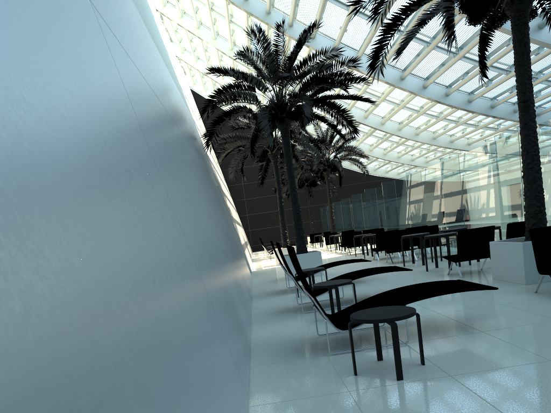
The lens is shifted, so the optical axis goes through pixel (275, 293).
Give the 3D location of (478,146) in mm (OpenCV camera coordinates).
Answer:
(10777, -7844, 24890)

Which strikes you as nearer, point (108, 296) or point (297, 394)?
point (108, 296)

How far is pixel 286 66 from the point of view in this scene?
12.0 meters

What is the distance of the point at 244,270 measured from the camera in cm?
1153

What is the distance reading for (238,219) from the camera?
96.5 ft

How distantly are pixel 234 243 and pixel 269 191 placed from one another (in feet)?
86.4

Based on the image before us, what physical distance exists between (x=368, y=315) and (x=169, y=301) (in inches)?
83.2

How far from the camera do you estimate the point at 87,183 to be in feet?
5.77

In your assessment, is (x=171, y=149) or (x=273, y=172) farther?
(x=273, y=172)

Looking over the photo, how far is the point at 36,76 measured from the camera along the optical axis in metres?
1.64

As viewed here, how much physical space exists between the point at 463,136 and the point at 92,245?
25.2m

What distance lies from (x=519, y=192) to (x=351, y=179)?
93.2 ft

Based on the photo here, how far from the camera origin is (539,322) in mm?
4909

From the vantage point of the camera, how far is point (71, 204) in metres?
1.51

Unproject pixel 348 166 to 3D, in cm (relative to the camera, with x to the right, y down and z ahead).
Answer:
(570, -991, 3666)

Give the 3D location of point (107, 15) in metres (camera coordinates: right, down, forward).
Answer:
(-1.48, -2.46, 4.14)

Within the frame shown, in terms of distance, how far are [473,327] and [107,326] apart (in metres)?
4.53

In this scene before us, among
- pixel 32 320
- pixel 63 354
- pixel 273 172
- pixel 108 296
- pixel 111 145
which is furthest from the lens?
pixel 273 172

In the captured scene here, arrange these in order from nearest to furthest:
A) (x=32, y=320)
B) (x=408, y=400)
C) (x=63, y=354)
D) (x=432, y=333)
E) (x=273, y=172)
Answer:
1. (x=32, y=320)
2. (x=63, y=354)
3. (x=408, y=400)
4. (x=432, y=333)
5. (x=273, y=172)

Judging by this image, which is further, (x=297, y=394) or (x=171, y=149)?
(x=171, y=149)

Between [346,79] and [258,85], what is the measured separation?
2336 millimetres

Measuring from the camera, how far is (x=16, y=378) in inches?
34.8

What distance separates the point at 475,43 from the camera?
46.6 feet
